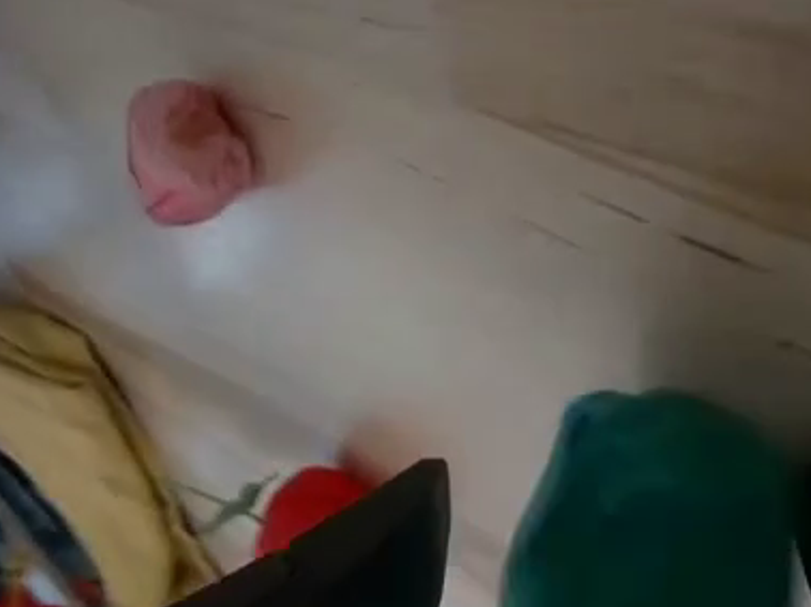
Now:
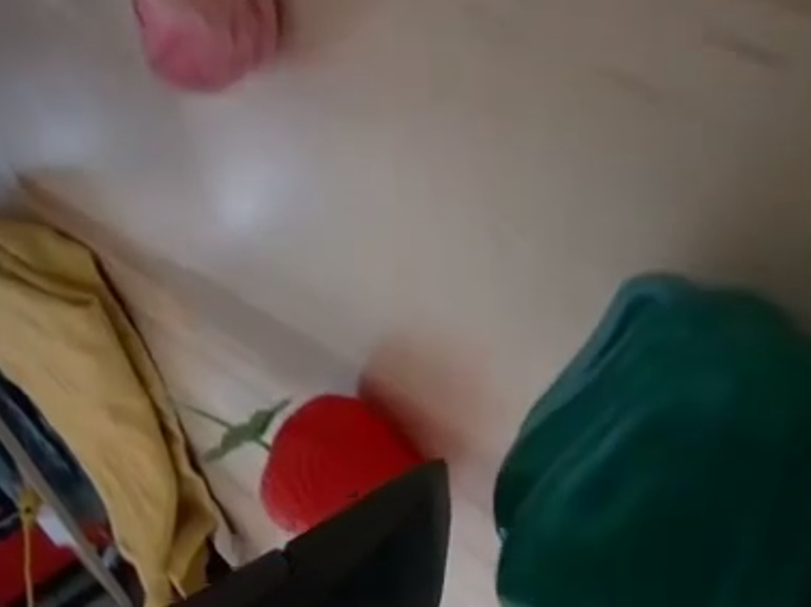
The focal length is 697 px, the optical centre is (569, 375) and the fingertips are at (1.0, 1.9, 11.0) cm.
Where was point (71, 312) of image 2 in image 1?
[67, 393]
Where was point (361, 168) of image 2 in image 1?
[327, 280]
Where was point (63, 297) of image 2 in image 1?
[59, 380]
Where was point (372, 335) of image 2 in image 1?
[347, 413]
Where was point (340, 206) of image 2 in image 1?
[311, 309]
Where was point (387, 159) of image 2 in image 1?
[349, 275]
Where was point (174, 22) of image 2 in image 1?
[166, 181]
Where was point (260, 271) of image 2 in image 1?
[241, 356]
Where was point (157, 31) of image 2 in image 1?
[152, 188]
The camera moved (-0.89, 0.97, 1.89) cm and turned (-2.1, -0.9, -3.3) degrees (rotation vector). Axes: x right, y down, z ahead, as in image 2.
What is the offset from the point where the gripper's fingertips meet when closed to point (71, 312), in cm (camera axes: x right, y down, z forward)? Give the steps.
Match in image 1: (67, 393)
Lens distortion: small
Without the rotation = (67, 393) rotated by (2.1, 0.9, 3.3) degrees = (84, 339)
Disparity in y = 339 - 312 = 27 px
Pixels from centre = 339 - 375 = -36 px
Depth = (focal length * move down - pixels from centre * move ahead) / disparity = (697 * 0.97 - (-36) * 1.89) / 27 = (676.09 - (-68.04)) / 27 = 744.13 / 27 = 27.6 cm
Right of the camera ~ -20.0 cm
Down from the camera ~ -2.6 cm
Offset = (right, down, depth) - fingertips = (-20.0, -2.6, 27.6) - (1.0, 1.9, 11.0) = (-21.0, -4.5, 16.6) cm
Between the fingers? no
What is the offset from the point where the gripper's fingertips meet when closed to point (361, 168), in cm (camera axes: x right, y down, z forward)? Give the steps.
Match in image 1: (327, 280)
Lens distortion: small
Without the rotation = (327, 280) rotated by (2.1, 0.9, 3.3) degrees = (344, 241)
Disparity in y = 241 - 168 = 73 px
Pixels from centre = 241 - 375 = -134 px
Depth = (focal length * move down - pixels from centre * move ahead) / disparity = (697 * 0.97 - (-134) * 1.89) / 73 = (676.09 - (-253.26)) / 73 = 929.35 / 73 = 12.7 cm
Right of the camera = (x - centre x) * depth / focal length = (361 - 569) * 12.7 / 697 = -3.8 cm
Down from the camera = (y - centre y) * depth / focal length = (168 - 375) * 12.7 / 697 = -3.8 cm
Offset = (right, down, depth) - fingertips = (-3.8, -3.8, 12.7) - (1.0, 1.9, 11.0) = (-4.8, -5.7, 1.7) cm
Between the fingers? no
